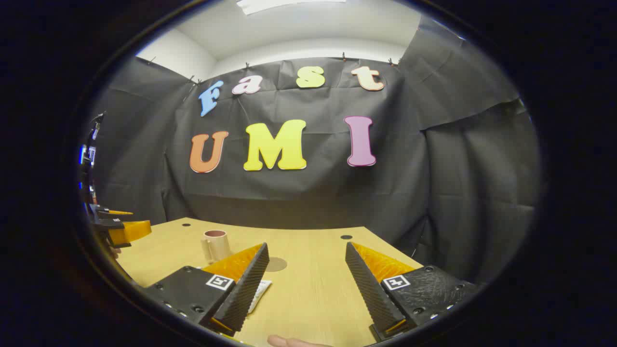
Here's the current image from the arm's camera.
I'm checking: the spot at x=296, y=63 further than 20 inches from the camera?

Yes.

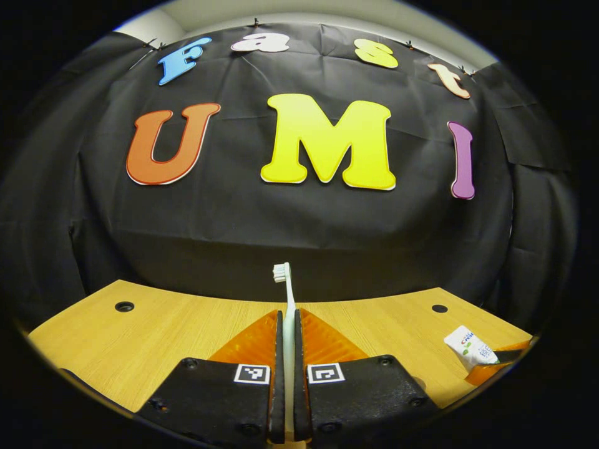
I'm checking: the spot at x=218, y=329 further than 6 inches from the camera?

Yes.

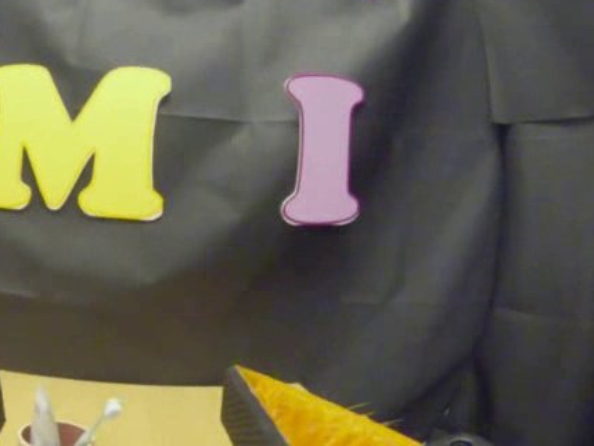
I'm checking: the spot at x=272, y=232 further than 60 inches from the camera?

No.

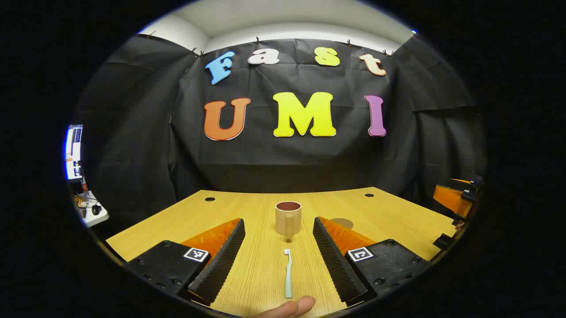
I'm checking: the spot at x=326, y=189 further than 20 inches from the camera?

Yes.

